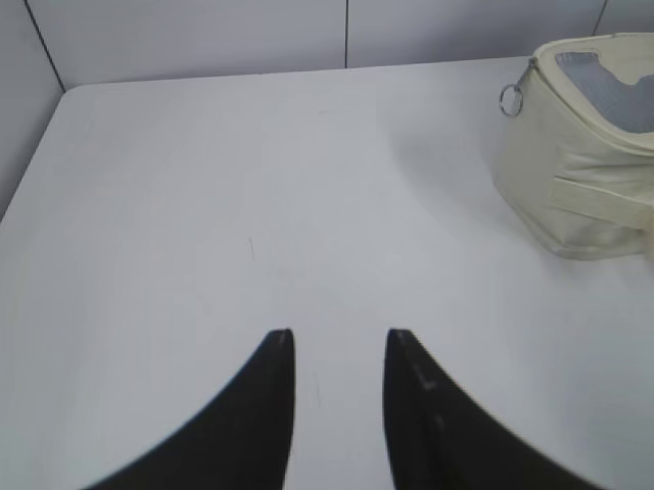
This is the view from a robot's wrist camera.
**Is the bag near (577, 179) further away from the camera than the spot at (219, 236)? (Y/N)**
N

**Quick one: depth of the spot at (72, 38)? Roughly is fine. Reply in plain English.**
About 62 centimeters.

**Is the camera closer to the spot at (530, 210) than to the spot at (502, 134)? (Y/N)**
Y

**Distance from the bag near (577, 179) to the spot at (292, 160)? Roughly is fine. Reply in plain English.**
Straight line: 28 centimeters.

**In this picture, how far from the camera is the spot at (292, 160)? Roughly is fine. Reply in plain English.**
Roughly 55 centimeters.

**Determine whether the spot at (499, 254) is located at a distance greater than 62 centimeters from the camera. (Y/N)**
N

